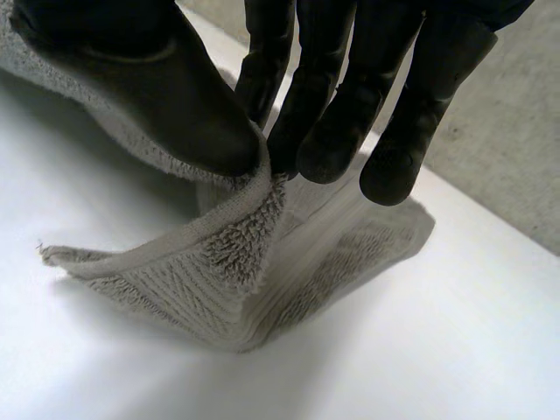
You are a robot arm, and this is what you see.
Operator: Guess how far the spot at pixel (497, 281) is from the lens.
Robot: about 16.2 inches
Operator: Of the spot at pixel (543, 261) and the spot at pixel (220, 24), is the latter farther from the camera? Return a boolean.
Robot: true
Operator: I'd like the distance from the camera to the spot at pixel (381, 375).
Robot: about 10.7 inches
Operator: am i right that the spot at pixel (462, 310) is further from camera than the spot at pixel (336, 316)
Return a boolean.
Robot: true
Operator: Please tell me the depth of the spot at pixel (206, 38) as seen from the camera.
Robot: about 27.8 inches
Operator: Tell me how far it is between the spot at pixel (336, 316) and the spot at pixel (543, 261).
Robot: about 15.5 inches
Operator: What's the spatial distance between the spot at pixel (220, 24) and the spot at pixel (462, 310)?
Robot: about 30.4 inches
